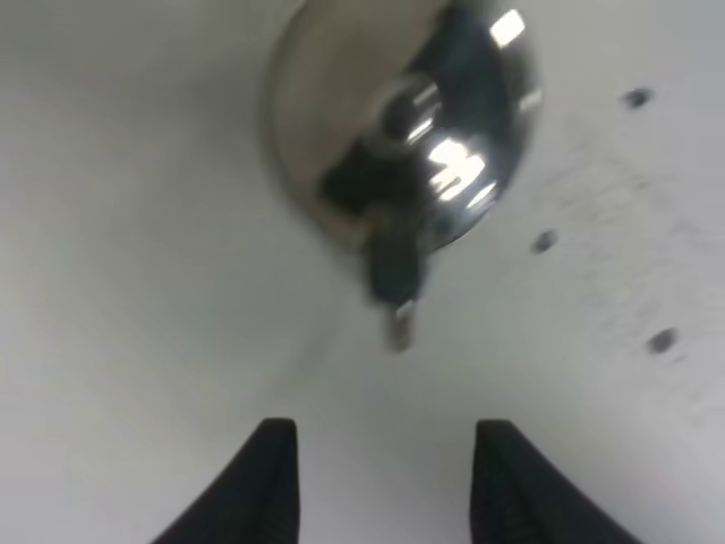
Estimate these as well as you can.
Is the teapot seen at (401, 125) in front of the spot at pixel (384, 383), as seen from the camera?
yes
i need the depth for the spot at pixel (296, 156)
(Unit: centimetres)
18.1 cm
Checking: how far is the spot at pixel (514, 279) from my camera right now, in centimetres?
28.1 cm
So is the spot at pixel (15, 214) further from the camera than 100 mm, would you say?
yes
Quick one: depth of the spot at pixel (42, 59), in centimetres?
27.5 cm
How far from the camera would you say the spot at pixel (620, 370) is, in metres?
0.285 m
